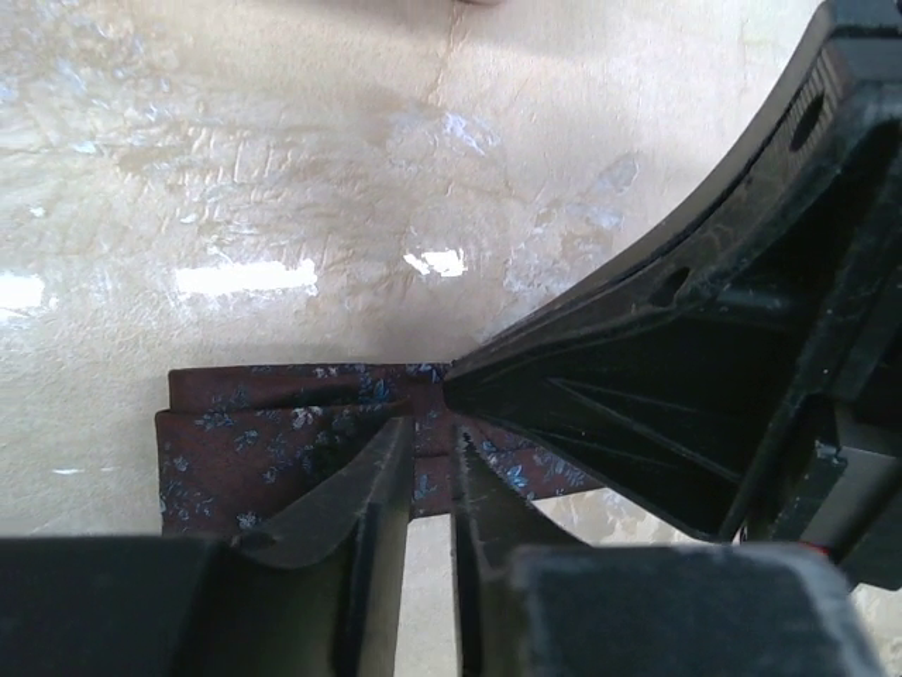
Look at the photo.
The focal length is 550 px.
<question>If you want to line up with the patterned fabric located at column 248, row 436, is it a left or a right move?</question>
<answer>left</answer>
